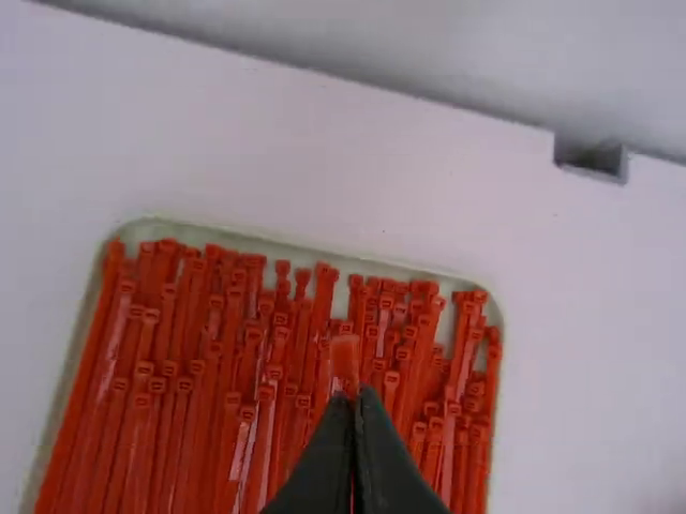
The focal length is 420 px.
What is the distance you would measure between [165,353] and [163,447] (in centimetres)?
5.2

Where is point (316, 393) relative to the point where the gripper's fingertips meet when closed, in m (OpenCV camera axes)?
(-0.022, 0.046, 0.160)

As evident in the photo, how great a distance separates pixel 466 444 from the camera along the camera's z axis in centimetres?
26.1

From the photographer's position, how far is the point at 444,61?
0.302 m

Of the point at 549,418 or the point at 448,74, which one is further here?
the point at 448,74

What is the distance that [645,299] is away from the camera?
0.321m

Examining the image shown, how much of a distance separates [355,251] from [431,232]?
0.058 meters

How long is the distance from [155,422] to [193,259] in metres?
0.097

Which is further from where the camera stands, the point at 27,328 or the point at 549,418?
the point at 549,418

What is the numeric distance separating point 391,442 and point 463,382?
0.715 ft

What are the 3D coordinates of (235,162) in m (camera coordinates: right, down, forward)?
(-0.080, -0.067, 0.285)

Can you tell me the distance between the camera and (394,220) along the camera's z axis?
0.298 m

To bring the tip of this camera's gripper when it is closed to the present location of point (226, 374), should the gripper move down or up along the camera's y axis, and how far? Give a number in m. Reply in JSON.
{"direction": "down", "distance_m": 0.033}

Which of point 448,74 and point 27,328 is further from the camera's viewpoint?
point 448,74

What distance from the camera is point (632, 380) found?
307 mm

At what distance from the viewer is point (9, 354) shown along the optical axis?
0.238 meters

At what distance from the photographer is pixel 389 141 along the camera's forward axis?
0.309 meters

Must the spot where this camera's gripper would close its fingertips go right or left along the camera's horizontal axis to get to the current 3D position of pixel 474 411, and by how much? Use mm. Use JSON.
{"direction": "right", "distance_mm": 77}

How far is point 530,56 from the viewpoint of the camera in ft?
0.929

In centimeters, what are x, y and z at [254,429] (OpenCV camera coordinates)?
(-5.7, 9.9, 24.5)

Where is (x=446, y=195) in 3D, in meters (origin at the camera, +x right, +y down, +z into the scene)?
(0.069, -0.048, 0.308)

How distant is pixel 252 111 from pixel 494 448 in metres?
0.285

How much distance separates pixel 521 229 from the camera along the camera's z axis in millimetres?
314

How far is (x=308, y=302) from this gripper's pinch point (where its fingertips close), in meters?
0.174

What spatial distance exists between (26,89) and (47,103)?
0.62 inches
